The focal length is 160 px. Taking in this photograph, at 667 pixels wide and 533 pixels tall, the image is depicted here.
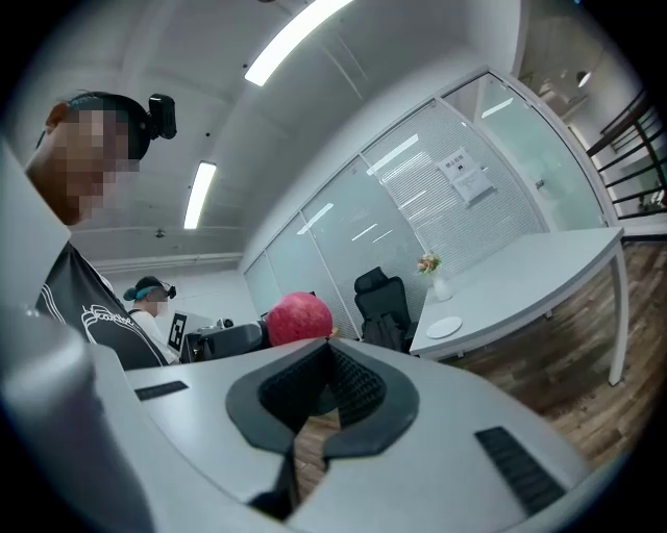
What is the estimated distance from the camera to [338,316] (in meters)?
1.963

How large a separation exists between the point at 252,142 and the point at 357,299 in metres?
2.868

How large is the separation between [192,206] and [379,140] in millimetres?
2522

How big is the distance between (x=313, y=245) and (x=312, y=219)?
35.9 cm

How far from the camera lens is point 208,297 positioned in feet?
8.915

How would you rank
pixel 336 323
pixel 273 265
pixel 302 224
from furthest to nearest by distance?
pixel 273 265, pixel 302 224, pixel 336 323

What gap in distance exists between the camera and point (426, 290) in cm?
137.0

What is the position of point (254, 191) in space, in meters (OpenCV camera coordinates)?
(-1.626, -1.487, 2.924)

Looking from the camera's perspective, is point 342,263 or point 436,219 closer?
point 436,219

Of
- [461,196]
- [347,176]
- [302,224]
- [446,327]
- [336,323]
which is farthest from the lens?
[302,224]

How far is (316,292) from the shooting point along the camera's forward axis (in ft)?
7.038

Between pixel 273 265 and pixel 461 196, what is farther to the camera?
pixel 273 265

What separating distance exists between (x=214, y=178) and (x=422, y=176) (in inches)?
126.26

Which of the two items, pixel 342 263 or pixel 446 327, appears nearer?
pixel 446 327

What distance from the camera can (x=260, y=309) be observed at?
121.96 inches

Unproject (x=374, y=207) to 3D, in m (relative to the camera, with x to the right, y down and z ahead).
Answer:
(0.447, -0.584, 1.602)

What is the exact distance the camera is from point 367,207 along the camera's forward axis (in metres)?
1.649

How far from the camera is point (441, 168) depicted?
46.03 inches

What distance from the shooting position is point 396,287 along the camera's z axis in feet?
4.247

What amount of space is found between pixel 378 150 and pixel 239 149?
2.212 m

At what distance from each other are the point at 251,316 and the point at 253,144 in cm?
332.7

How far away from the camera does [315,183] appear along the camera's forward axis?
79.17 inches

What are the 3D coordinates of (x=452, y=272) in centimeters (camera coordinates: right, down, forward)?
(108.2, 9.1, 121.8)
